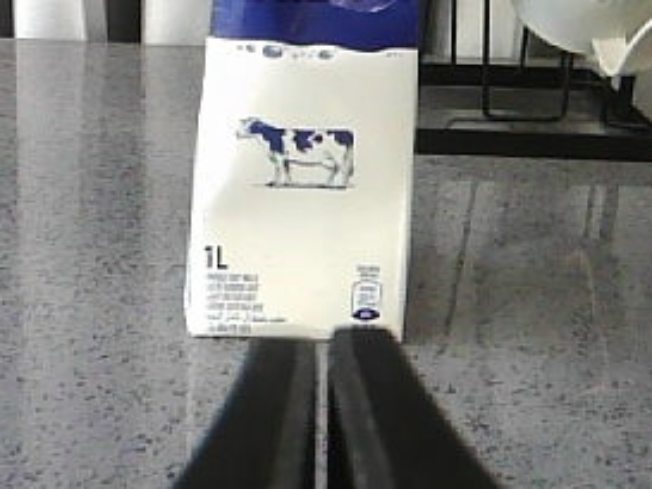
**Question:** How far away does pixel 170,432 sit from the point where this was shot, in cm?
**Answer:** 35.8 cm

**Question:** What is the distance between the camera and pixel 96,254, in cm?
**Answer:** 46.7 cm

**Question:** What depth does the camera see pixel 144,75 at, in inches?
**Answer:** 27.4 in

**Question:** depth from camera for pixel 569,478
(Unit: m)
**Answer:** 0.348 m

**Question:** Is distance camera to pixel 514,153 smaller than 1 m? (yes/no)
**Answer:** yes

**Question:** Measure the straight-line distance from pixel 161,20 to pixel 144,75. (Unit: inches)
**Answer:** 3.1 in

